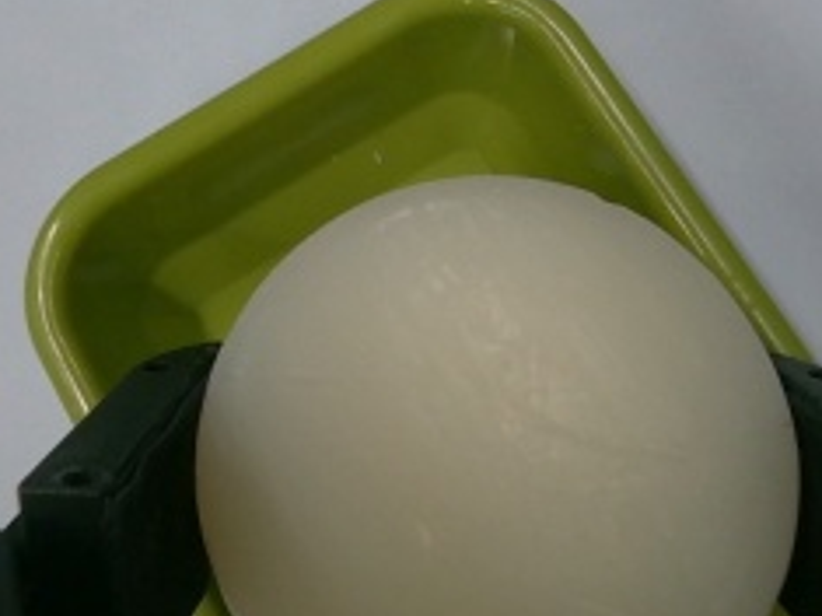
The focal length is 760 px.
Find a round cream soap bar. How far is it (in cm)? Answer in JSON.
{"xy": [498, 460], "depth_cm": 7.1}
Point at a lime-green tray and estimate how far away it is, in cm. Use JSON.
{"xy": [456, 82], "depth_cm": 12.7}
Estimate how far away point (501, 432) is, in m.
0.071
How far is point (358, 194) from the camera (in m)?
0.135
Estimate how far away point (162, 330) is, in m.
0.131
